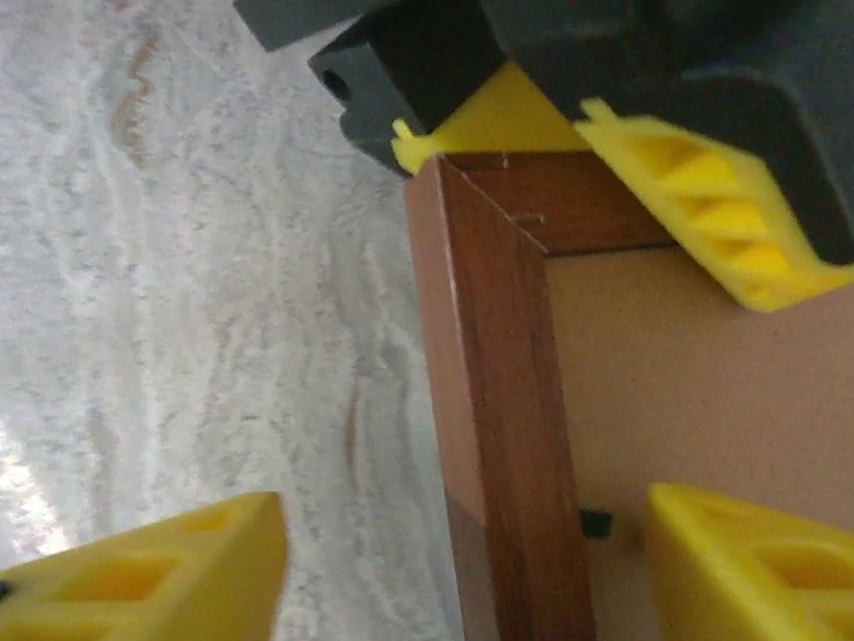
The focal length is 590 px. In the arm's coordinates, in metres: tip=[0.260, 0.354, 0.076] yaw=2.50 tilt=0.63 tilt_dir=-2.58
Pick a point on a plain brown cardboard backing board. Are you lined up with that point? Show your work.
Plain brown cardboard backing board: pixel (797, 410)
Going straight down, the gripper lands at: (464, 516)
Gap right in the picture: about 0.068 m
Gap up in the picture: about 0.014 m
Picture right, in the arm's axes = (cos(yaw), sin(yaw)) = (cos(2.50), sin(2.50)) = (-0.801, 0.598)
Picture up, in the arm's axes = (-sin(yaw), cos(yaw)) = (-0.598, -0.801)
Move = gap right * picture right + gap up * picture up = 0.068 * (-0.801, 0.598) + 0.014 * (-0.598, -0.801) = (-0.063, 0.029) m
Goal = tip + move = (0.260, 0.354) + (-0.063, 0.029) = (0.197, 0.383) m
Distance to move = sqrt((-0.063)^2 + 0.029^2) = 0.069 m
Lined up (within 0.02 m)? 0.069 >= 0.02, so no
